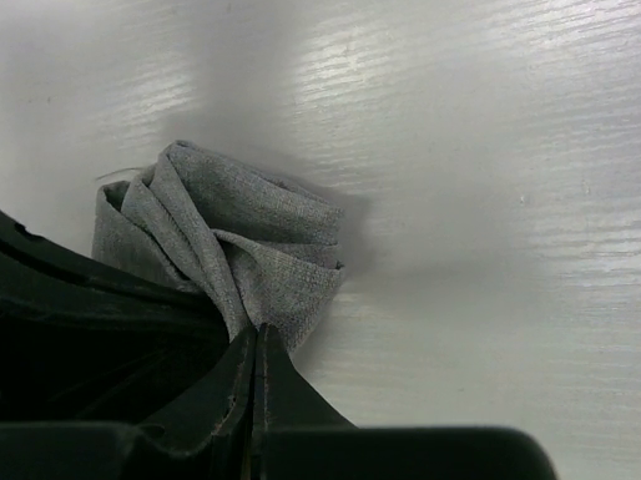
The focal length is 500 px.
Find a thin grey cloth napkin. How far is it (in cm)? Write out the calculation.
Location: (220, 228)
Edges: (189, 291), (256, 170)
Span in the image = sqrt((256 - 189)**2 + (291 - 170)**2) = 138 px
Actual span ~ 4.8 cm
Distance = focal length * actual span / span in the image = 500 * 4.8 / 138 = 17.4 cm
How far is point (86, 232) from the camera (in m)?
0.214
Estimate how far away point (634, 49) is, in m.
0.131
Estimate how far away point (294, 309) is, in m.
0.155
